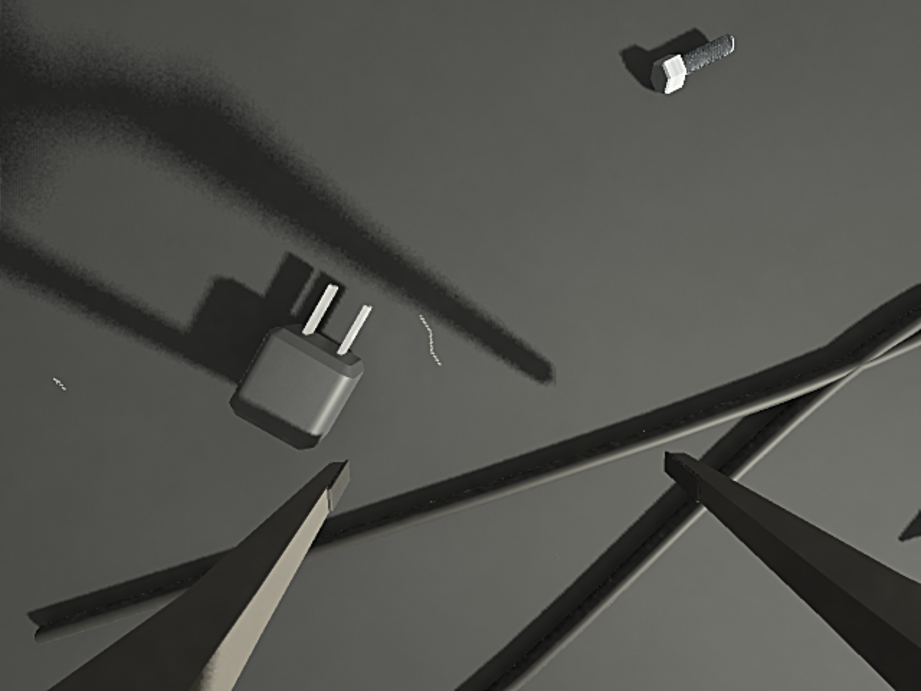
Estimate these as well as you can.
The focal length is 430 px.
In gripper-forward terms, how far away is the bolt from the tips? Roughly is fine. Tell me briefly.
Roughly 26 mm.
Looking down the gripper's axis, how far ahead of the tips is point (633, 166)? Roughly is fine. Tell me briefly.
32 mm ahead.
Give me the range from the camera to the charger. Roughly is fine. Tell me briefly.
130 mm.
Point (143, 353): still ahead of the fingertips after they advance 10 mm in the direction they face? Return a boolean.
True
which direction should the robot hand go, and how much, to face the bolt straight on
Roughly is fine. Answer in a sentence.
Go 60 mm to the right and 125 mm up.
